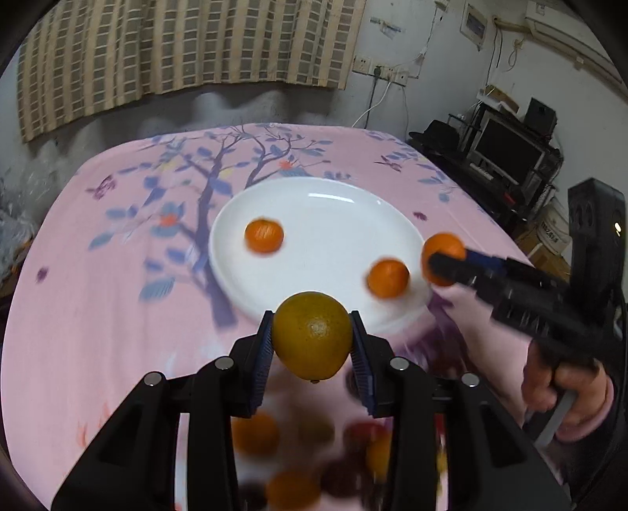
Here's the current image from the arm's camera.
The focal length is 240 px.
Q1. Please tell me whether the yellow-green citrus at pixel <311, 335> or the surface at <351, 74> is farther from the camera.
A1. surface at <351, 74>

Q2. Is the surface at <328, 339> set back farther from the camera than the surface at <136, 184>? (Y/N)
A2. N

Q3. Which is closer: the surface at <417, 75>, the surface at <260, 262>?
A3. surface at <260, 262>

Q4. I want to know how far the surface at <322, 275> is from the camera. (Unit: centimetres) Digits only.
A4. 26.1

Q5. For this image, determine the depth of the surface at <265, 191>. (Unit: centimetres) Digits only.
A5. 31.6

